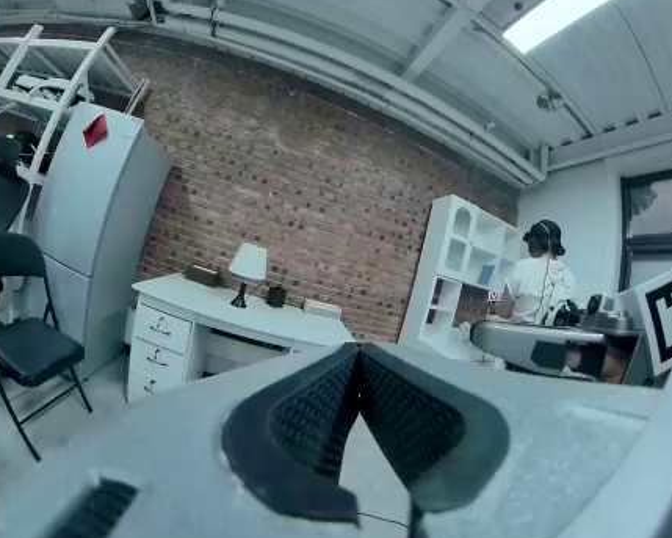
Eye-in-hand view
[INFO] point-to-point distance the spot at pixel 527,123–the spot at pixel 459,170 (metres): 0.9
[INFO] closest to lens, the spot at pixel 301,47 or the spot at pixel 459,170: spot at pixel 301,47
[INFO] farther from lens, the spot at pixel 527,123 or the spot at pixel 201,355: spot at pixel 527,123
[INFO] the spot at pixel 201,355 distance from the spot at pixel 415,344 (metres): 1.5
[INFO] measured distance the spot at pixel 168,215 to the spot at pixel 429,138 (metres): 2.4
[INFO] range to the spot at pixel 429,138 (metres): 1.9
[INFO] distance from camera to the spot at pixel 168,215 (metres): 1.5
[INFO] the spot at pixel 415,344 camera range (metres): 1.8
